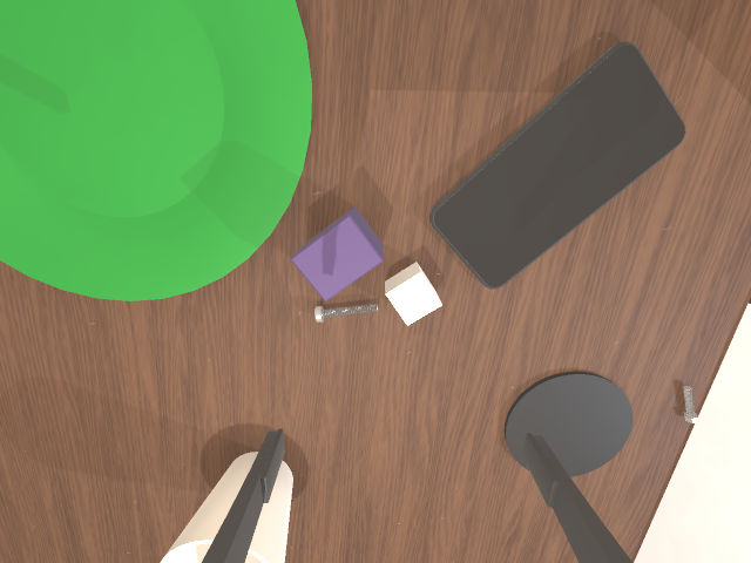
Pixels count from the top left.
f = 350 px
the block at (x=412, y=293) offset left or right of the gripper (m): 0.013 to the right
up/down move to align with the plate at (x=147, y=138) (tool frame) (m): 0.111 up
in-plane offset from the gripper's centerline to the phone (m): 0.104 to the right, then 0.094 up
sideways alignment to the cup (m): 0.117 to the left
